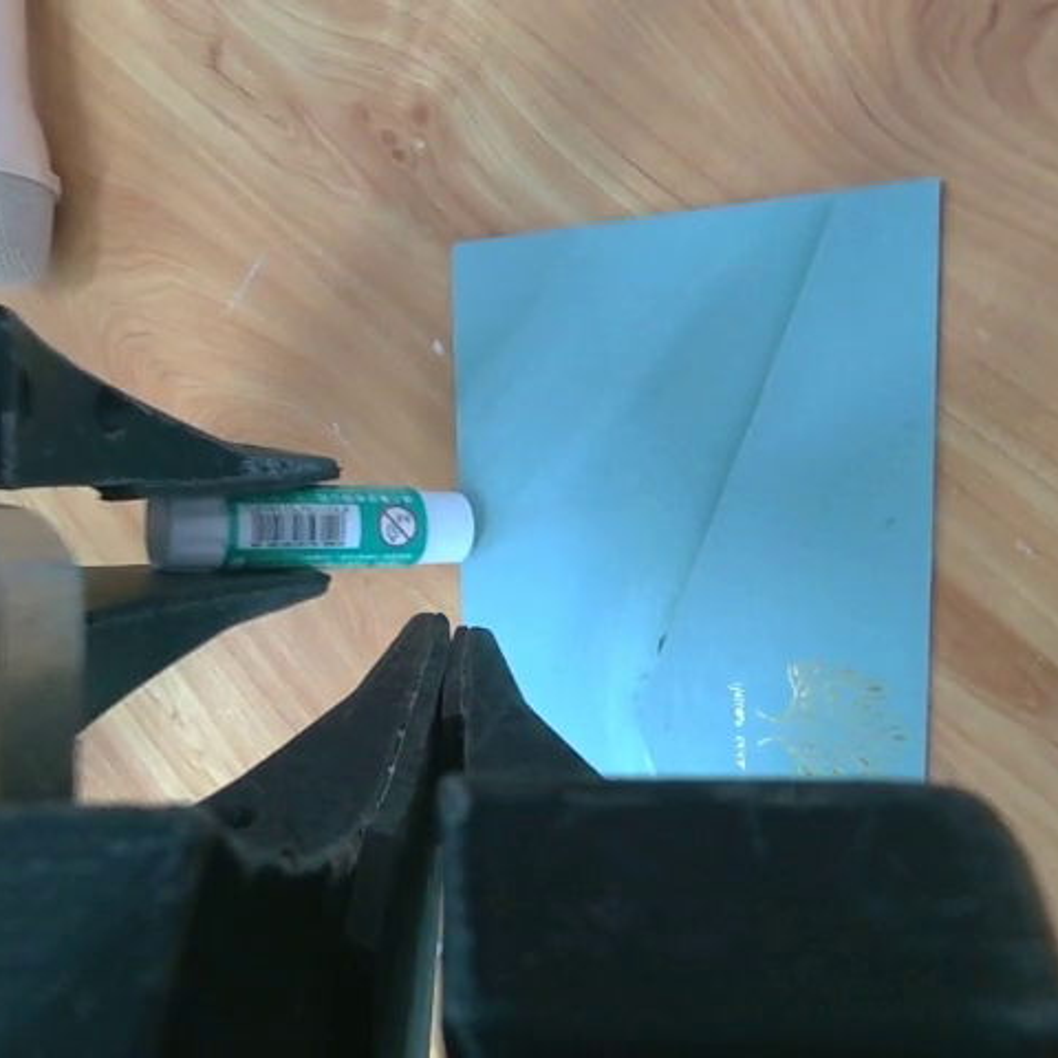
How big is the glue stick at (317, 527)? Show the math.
Real span ≈ 7.5 cm
Edge pixels: (146, 530), (472, 525)
Span in the image = √((472 - 146)² + (530 - 525)²) = 326 px
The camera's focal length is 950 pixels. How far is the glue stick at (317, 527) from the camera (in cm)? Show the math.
Distance from the camera = focal length × real span / span in the image = 950 × 7.5 / 326 = 21.9 cm
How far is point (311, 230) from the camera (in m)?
0.260
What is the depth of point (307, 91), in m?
0.256
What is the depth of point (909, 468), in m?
0.185
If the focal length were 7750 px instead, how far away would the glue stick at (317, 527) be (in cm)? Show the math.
Distance from the camera = focal length × real span / span in the image = 7750 × 7.5 / 326 = 178.3 cm
